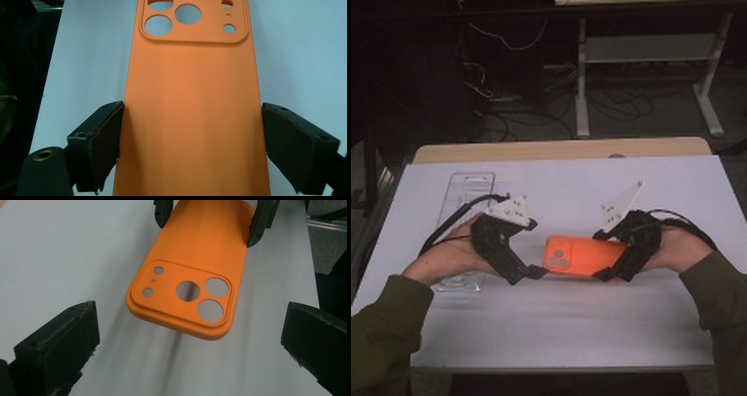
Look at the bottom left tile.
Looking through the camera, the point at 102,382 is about 19.4 cm away.
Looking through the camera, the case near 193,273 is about 13.9 cm away.
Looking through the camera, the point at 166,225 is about 16.9 cm away.
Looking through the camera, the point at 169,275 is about 13.8 cm away.
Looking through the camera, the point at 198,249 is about 15.3 cm away.
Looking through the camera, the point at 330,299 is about 30.6 cm away.
